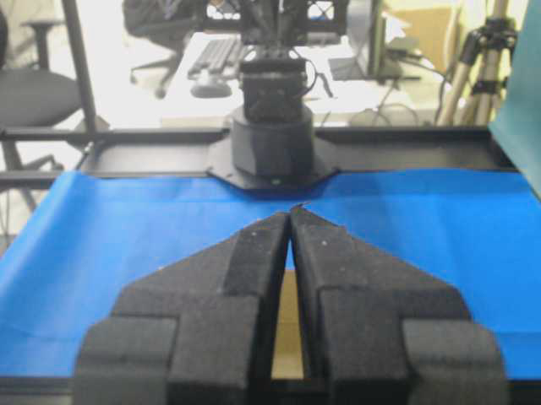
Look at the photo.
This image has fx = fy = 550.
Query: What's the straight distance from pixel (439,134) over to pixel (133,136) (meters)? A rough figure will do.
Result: The Euclidean distance from pixel (439,134) to pixel (133,136) measures 0.45 metres.
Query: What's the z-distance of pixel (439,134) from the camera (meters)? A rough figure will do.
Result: The z-distance from the camera to pixel (439,134) is 0.80 metres.
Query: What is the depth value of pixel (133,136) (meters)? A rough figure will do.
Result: The camera is separated from pixel (133,136) by 0.83 metres.
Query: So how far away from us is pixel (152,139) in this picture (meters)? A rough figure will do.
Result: The distance from the camera to pixel (152,139) is 0.83 metres.
